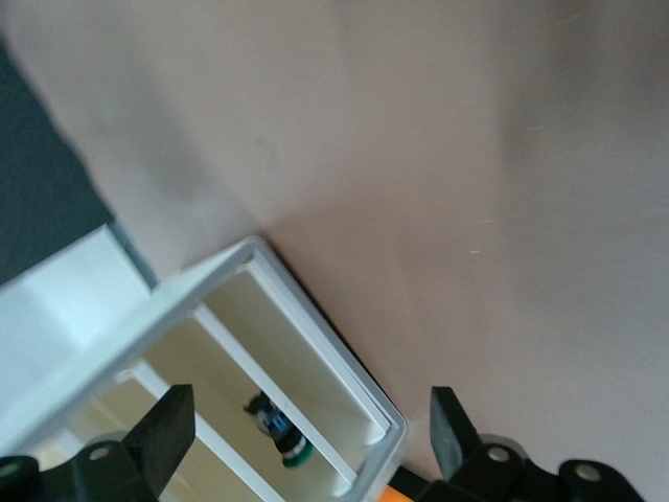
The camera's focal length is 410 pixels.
Input: What is the distance between the camera and the cabinet seen at (303, 303)? No need to be exact. Tell me briefly.
Output: The camera is 41 centimeters from the cabinet seen at (303, 303).
Input: Checking: how far is the button seen at (282, 434) from my camera right now? No need to be exact. Tell me briefly.
Output: 40 centimeters from the camera.
Input: Checking: how far is pixel (290, 441) from my camera right now? No need to be exact. Tell me briefly.
Output: Approximately 41 centimeters.
Input: Pixel (490, 265) from the button seen at (282, 434), distance? No need to be exact. Tell me briefly.
Output: roughly 28 centimeters
Input: Between pixel (564, 366) and pixel (31, 22), which is at greater depth? Tell me briefly.
Output: Pixel (31, 22) is the more distant one.
Input: What distance separates the cabinet seen at (303, 303) from pixel (31, 22)? No need to be exact. Tell me briefly.
Output: Straight line: 44 centimeters.
Input: Please tell me the depth of pixel (597, 315) as seen from the camera. No need to be exact. Tell me briefly.
Output: 21 centimeters.
